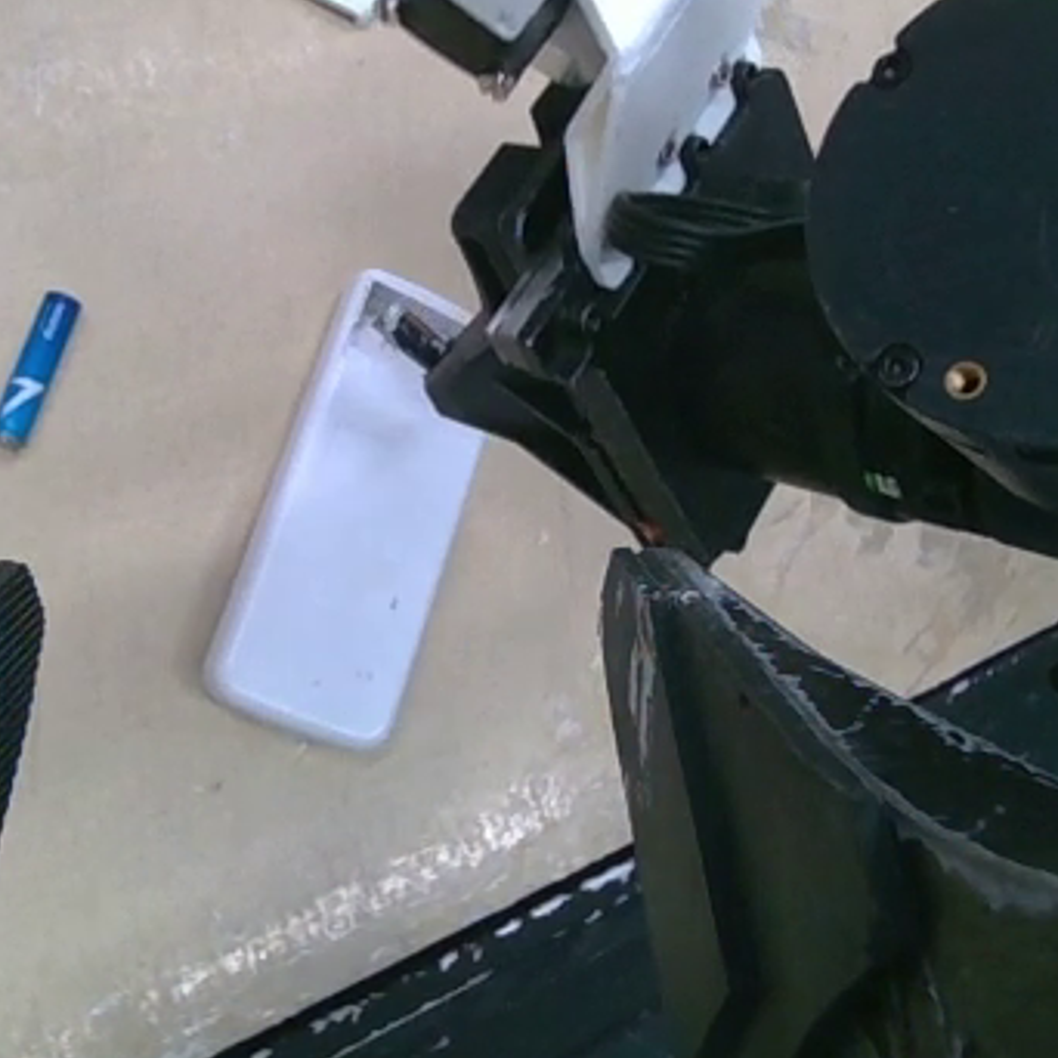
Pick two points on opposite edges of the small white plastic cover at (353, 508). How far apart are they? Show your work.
Actual span: about 5.3 cm
Opposite edges: (274, 480), (449, 542)
Apparent span = sqrt((449 - 274)^2 + (542 - 480)^2) = 186 px
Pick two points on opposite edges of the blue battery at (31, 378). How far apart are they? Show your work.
Actual span: about 4.3 cm
Opposite edges: (5, 443), (65, 294)
Apparent span = sqrt((65 - 5)^2 + (443 - 294)^2) = 161 px
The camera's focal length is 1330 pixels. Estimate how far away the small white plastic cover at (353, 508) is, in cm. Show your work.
Distance from the camera = focal length * actual span / apparent span = 1330 * 5.3 / 186 = 37.9 cm
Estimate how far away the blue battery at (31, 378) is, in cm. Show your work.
Distance from the camera = focal length * actual span / apparent span = 1330 * 4.3 / 161 = 35.5 cm
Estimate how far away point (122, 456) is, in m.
0.363
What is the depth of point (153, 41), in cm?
39.3
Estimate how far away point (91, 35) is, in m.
0.385
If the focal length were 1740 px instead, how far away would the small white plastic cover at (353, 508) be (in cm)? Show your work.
Distance from the camera = focal length * actual span / apparent span = 1740 * 5.3 / 186 = 49.6 cm
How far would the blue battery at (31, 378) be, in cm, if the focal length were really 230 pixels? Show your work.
Distance from the camera = focal length * actual span / apparent span = 230 * 4.3 / 161 = 6.1 cm
